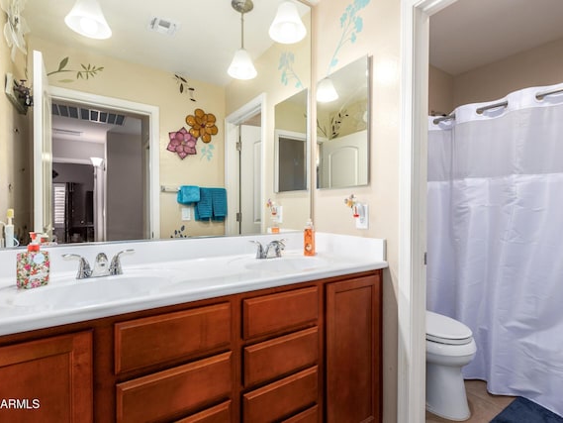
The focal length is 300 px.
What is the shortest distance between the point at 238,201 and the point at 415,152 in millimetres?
913

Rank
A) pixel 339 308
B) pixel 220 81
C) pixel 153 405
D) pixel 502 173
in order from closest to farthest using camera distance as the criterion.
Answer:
pixel 153 405 < pixel 339 308 < pixel 220 81 < pixel 502 173

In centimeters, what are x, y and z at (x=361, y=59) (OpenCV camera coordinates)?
(41, -76, 152)

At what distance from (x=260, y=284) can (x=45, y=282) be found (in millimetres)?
704

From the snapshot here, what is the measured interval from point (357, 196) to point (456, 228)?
1.03m

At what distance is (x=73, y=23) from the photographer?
4.01 ft

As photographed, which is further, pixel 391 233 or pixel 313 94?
pixel 313 94

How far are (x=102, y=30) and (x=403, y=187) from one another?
1452 mm

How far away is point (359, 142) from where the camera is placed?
1551 millimetres

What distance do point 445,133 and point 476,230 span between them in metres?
0.72

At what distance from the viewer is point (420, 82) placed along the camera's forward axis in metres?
1.30

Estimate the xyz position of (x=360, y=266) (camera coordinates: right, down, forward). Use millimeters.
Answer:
(346, 241, 1311)

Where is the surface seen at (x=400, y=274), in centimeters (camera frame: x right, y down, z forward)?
(54, 29, 136)

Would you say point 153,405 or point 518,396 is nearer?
point 153,405

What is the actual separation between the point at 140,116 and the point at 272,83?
792mm

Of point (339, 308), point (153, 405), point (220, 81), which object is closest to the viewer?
point (153, 405)

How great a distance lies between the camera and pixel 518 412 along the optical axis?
1.64m

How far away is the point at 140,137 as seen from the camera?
4.55 feet

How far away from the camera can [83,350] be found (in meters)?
0.75

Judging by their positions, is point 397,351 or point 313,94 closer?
point 397,351

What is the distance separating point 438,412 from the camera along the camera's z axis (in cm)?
162

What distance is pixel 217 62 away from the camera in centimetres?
157

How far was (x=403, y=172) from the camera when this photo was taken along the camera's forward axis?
132 cm
